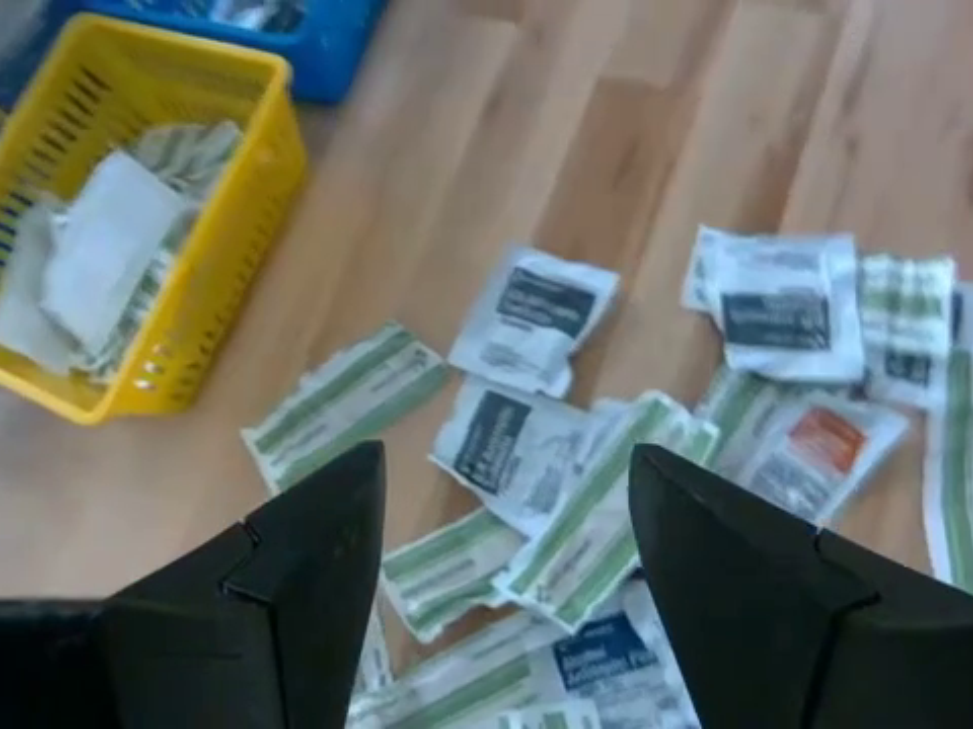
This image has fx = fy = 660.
- How far off are the gripper fingertips from the green-and-white strip at x=384, y=375 in cm? Reply in plain English.
- Approximately 15.7 cm.
- For the yellow bin at x=132, y=77, what's the left/right correction for the gripper in cm? Reply in plain English.
- 15.8 cm to the left or so.
- What's the distance between the gripper's fingertips and the white square packet at x=542, y=304 in cm? Reply in plain English.
- The white square packet at x=542, y=304 is 15.4 cm away.
